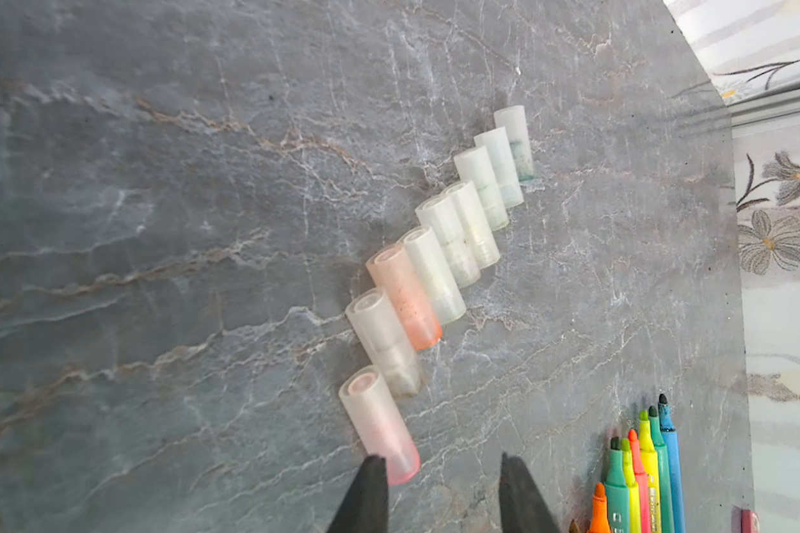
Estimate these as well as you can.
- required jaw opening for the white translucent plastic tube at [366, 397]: 1.5 centimeters.
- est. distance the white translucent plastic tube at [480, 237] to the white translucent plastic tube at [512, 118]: 6.5 centimeters.
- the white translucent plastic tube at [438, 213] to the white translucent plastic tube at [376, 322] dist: 4.9 centimeters.
